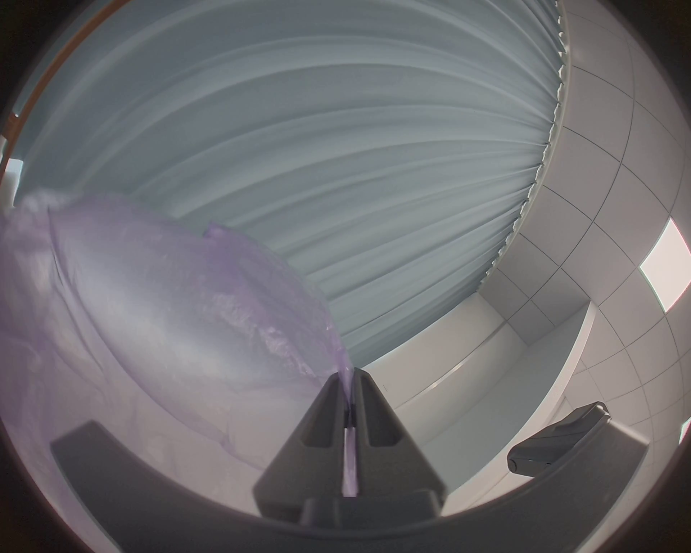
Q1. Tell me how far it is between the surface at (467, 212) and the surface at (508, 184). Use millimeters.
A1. about 474mm

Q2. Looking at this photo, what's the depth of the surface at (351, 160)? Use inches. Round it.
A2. about 19in

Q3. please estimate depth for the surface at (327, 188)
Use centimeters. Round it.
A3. about 52cm

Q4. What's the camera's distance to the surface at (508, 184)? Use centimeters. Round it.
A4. about 90cm

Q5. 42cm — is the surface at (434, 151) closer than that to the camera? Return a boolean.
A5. false

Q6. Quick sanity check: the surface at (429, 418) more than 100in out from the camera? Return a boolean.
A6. false

